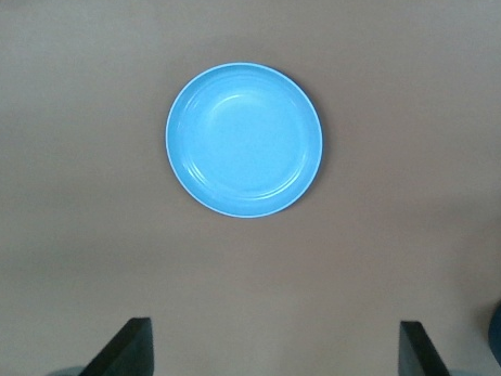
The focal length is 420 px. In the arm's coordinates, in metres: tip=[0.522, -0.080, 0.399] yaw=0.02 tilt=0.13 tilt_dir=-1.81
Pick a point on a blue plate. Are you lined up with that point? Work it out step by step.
Blue plate: at (243, 140)
Spot straight below the gripper: (305, 151)
Offset right in the picture ≈ -0.082 m
Offset up in the picture ≈ 0.015 m
Picture right, in the arm's axes = (cos(yaw), sin(yaw)) = (cos(0.02), sin(0.02)) = (1.000, 0.020)
Picture up, in the arm's axes = (-sin(yaw), cos(yaw)) = (-0.020, 1.000)
Move = offset right × picture right + offset up × picture up = -0.082 × (1.000, 0.020) + 0.015 × (-0.020, 1.000) = (-0.082, 0.013) m
New position = tip + move = (0.522, -0.080) + (-0.082, 0.013) = (0.440, -0.067) m
Length of the move = √((-0.082)² + 0.013²) = 0.083 m
Lined up (within 0.02 m)? 0.083 ≥ 0.02, so no
